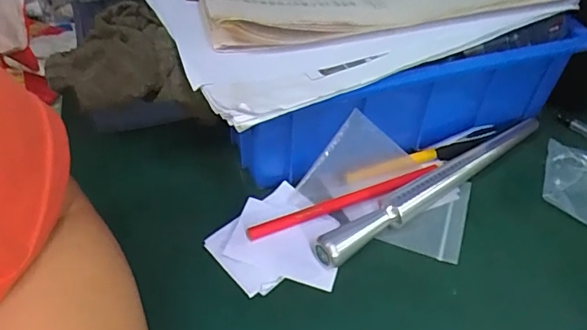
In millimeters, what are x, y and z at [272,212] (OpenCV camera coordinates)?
(-15, 33, 337)

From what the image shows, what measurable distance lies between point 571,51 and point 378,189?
181 mm

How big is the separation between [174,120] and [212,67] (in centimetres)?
9.0

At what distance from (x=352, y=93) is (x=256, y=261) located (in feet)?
0.414

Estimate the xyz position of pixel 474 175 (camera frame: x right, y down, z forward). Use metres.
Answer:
(0.140, 0.008, 0.370)

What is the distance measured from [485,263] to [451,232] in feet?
0.098

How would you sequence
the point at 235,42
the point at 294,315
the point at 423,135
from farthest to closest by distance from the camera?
the point at 423,135 → the point at 235,42 → the point at 294,315

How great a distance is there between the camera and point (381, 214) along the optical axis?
33.0cm

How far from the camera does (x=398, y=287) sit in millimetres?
306

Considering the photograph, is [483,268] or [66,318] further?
[483,268]

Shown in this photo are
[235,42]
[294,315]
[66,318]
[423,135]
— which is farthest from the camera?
[423,135]

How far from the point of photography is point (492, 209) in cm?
35.3

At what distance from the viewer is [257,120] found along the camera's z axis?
28.5 cm

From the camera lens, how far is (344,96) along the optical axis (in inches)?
12.19

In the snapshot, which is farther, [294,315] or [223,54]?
[223,54]

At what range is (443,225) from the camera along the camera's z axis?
34.0 cm

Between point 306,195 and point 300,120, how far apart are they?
63 millimetres

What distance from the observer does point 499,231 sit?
33.9 cm

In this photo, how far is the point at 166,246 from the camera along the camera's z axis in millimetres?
342

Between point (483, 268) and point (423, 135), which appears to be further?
point (423, 135)

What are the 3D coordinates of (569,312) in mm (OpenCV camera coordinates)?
(173, 92, 300)

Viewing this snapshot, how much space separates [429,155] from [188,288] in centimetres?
20.9

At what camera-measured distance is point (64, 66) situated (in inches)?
13.34
